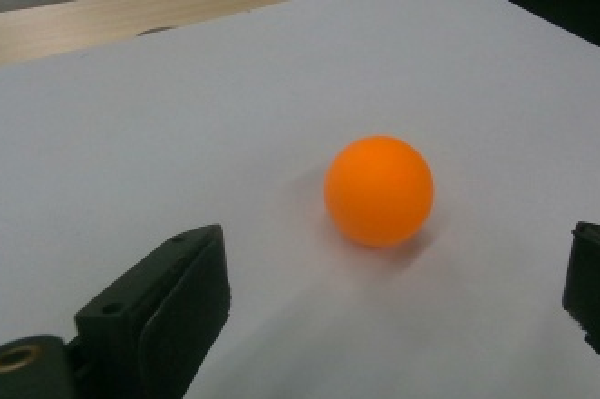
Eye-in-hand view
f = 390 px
What's the depth to the orange ball in inches? Roughly is fine. Say it as you would aloud.
=> Five inches.
Quick one: is the orange ball under 0.75 inches wide? Reply YES or NO.
=> NO.
